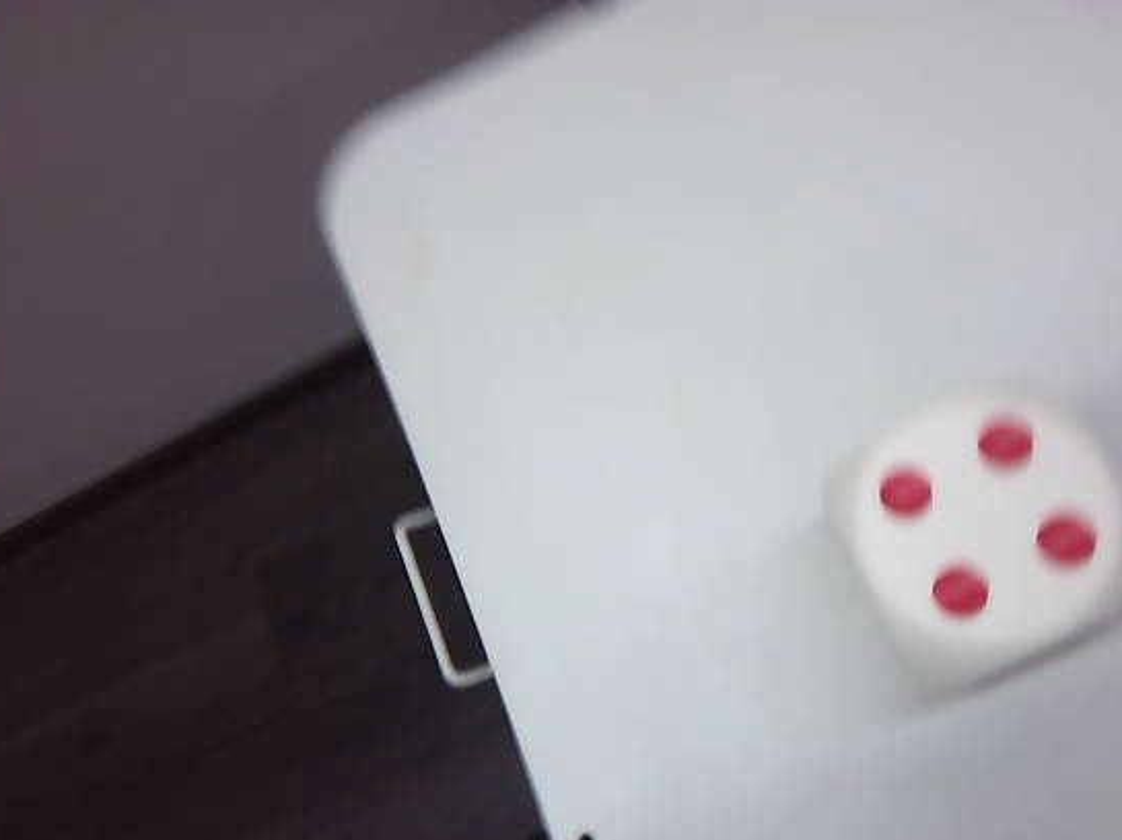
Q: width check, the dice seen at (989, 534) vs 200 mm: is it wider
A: No.
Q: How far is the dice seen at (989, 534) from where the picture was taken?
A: Around 27.0 cm.
